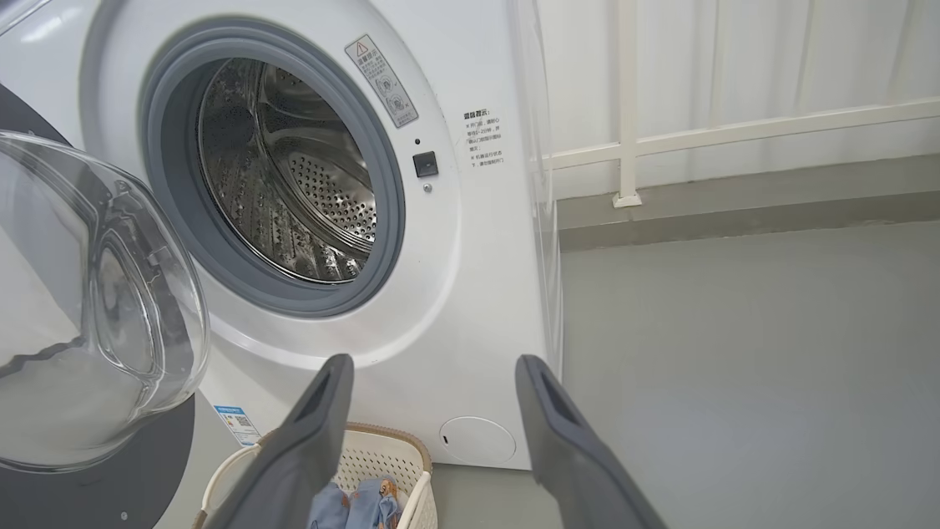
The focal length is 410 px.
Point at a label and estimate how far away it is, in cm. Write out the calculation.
Location: (364, 51)
Edges: (355, 41), (410, 121)
Size in pixels = sqrt((410 - 355)^2 + (121 - 41)^2) = 97 px
Real size: about 7.7 cm
Depth = focal length * real size / size in pixels = 410 * 7.7 / 97 = 32.5 cm
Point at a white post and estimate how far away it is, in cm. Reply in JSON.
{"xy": [627, 199], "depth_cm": 99.3}
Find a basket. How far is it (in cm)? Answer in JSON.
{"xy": [382, 452], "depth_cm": 54.0}
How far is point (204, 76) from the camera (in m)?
0.419
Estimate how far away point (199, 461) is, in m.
0.731
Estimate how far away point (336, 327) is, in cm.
52.5
